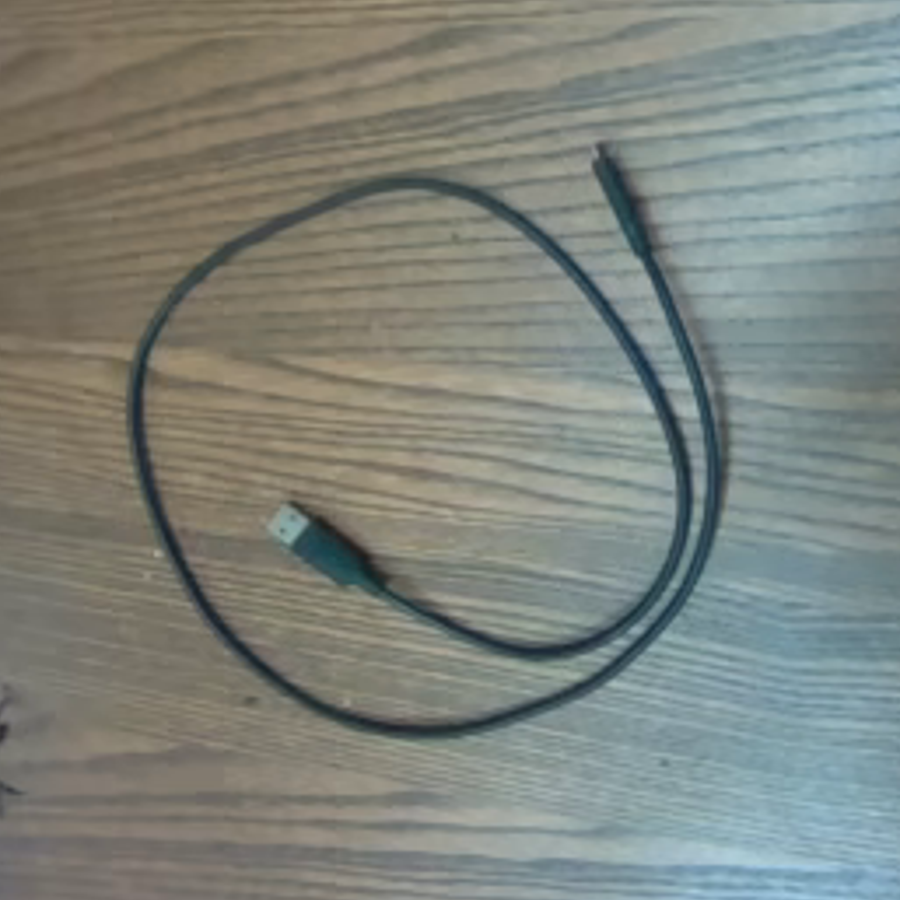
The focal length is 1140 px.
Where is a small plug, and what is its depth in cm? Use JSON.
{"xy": [299, 530], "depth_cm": 42.8}
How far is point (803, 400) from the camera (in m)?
0.37
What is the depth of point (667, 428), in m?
0.38
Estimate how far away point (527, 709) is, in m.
0.41
